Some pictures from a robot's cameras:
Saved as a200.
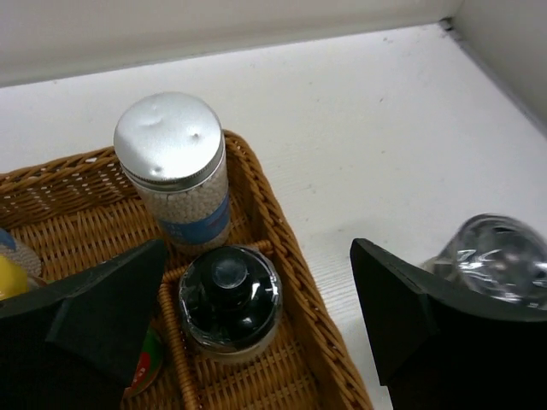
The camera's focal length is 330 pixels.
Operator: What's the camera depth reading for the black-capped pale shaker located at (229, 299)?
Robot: The estimated depth of the black-capped pale shaker located at (229, 299) from the camera is 6.4 inches.
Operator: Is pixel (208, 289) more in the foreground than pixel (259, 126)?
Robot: Yep
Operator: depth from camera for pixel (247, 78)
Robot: Pixel (247, 78) has a depth from the camera of 17.3 inches.
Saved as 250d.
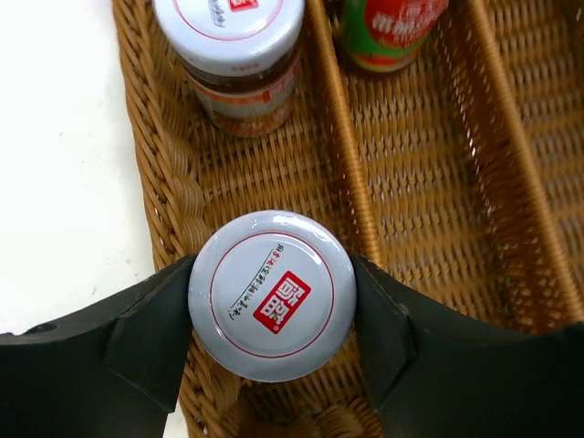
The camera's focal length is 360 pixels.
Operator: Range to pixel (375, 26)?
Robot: In camera coordinates, pixel (375, 26) has a depth of 7.2 inches.
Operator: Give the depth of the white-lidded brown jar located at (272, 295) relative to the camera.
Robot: Along the camera's viewing axis, the white-lidded brown jar located at (272, 295) is 4.8 inches out.
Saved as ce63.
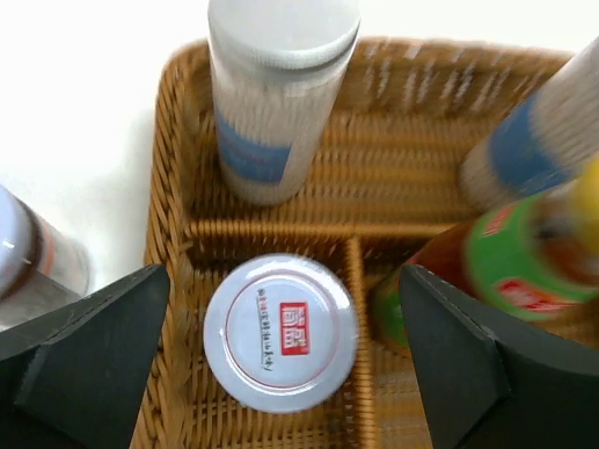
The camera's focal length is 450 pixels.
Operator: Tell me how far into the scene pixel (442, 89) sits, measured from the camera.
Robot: The depth of pixel (442, 89) is 12.4 inches.
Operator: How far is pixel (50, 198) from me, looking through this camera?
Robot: From the lens, pixel (50, 198) is about 11.3 inches away.
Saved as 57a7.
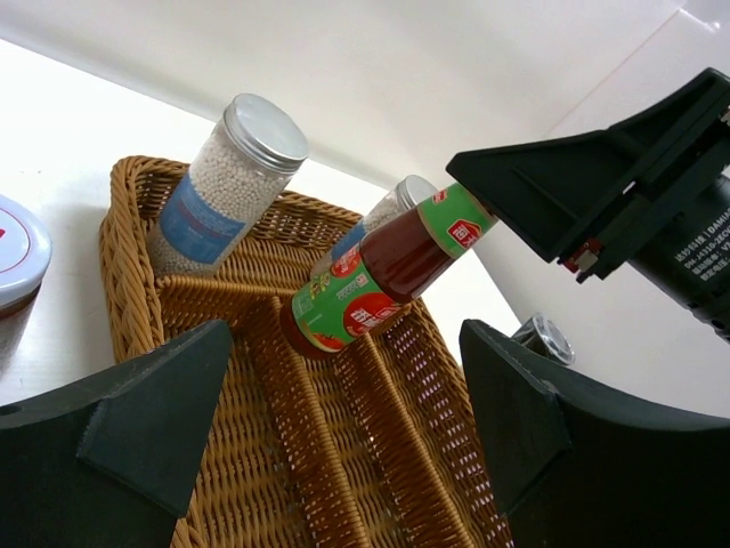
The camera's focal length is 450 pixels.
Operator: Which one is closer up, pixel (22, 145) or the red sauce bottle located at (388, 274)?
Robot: Of the red sauce bottle located at (388, 274) and pixel (22, 145), the one nearer the lens is the red sauce bottle located at (388, 274).
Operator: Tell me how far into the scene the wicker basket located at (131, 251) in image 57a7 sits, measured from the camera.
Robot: The wicker basket located at (131, 251) in image 57a7 appears at a camera distance of 10.8 inches.
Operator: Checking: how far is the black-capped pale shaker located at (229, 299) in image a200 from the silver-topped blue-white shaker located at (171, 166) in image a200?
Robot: Measured in 3D, the distance from the black-capped pale shaker located at (229, 299) in image a200 to the silver-topped blue-white shaker located at (171, 166) in image a200 is 2.9 inches.
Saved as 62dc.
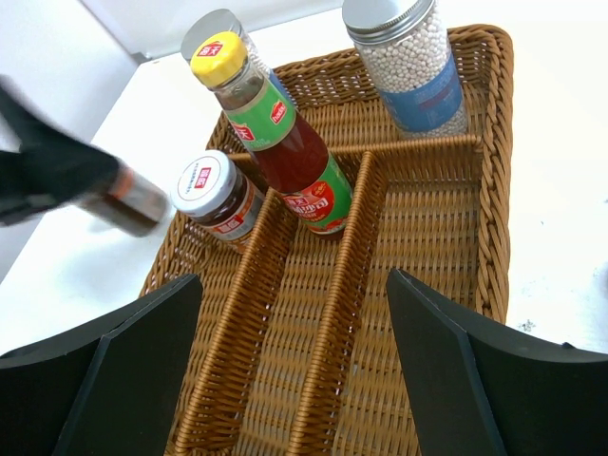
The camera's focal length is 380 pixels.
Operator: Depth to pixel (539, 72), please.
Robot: The depth at pixel (539, 72) is 13.4 inches.
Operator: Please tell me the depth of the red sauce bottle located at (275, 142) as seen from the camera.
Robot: The z-distance from the camera to the red sauce bottle located at (275, 142) is 9.6 inches.
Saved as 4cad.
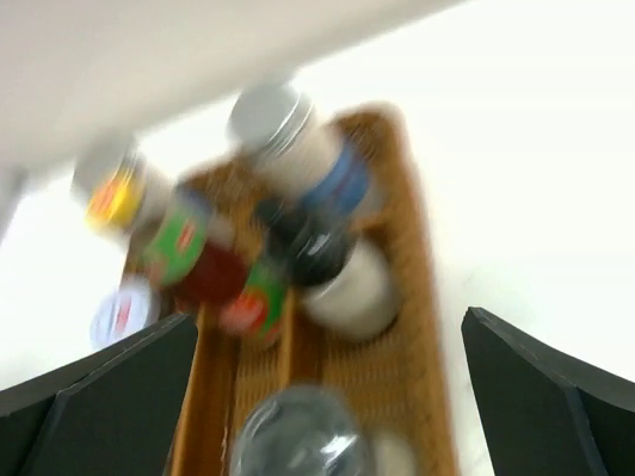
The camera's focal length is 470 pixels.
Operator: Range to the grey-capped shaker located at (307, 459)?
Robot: From the lens, the grey-capped shaker located at (307, 459) is about 7.8 inches away.
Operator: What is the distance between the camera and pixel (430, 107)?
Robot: The depth of pixel (430, 107) is 18.7 inches.
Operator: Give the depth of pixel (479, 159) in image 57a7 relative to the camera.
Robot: The camera sees pixel (479, 159) in image 57a7 at a depth of 9.3 inches.
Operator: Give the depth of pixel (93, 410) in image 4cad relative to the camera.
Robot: The distance from the camera to pixel (93, 410) in image 4cad is 3.5 inches.
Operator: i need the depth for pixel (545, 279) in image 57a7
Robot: The depth of pixel (545, 279) in image 57a7 is 33.1 inches.
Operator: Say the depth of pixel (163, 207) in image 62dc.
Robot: The z-distance from the camera to pixel (163, 207) in image 62dc is 17.4 inches.
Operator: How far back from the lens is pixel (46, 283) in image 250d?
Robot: The depth at pixel (46, 283) in image 250d is 9.1 inches.
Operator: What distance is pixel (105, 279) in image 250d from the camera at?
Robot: As far as I can tell, pixel (105, 279) in image 250d is 9.1 inches from the camera.
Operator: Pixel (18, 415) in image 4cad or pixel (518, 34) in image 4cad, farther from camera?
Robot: Of pixel (18, 415) in image 4cad and pixel (518, 34) in image 4cad, the camera is farther from pixel (518, 34) in image 4cad.
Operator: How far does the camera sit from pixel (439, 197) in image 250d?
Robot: The picture puts pixel (439, 197) in image 250d at a depth of 8.9 inches.
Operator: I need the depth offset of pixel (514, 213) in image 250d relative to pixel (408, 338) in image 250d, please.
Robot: The depth gap between pixel (408, 338) in image 250d and the farther pixel (514, 213) in image 250d is 4.3 inches.
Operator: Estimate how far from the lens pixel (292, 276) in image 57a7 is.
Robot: Pixel (292, 276) in image 57a7 has a depth from the camera of 17.7 inches.
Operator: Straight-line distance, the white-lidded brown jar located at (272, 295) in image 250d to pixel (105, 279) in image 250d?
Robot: The vector from the white-lidded brown jar located at (272, 295) in image 250d to pixel (105, 279) in image 250d has a length of 6.2 inches.
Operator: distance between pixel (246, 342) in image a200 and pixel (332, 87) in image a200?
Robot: Going straight from pixel (246, 342) in image a200 to pixel (332, 87) in image a200 covers 14.5 inches.
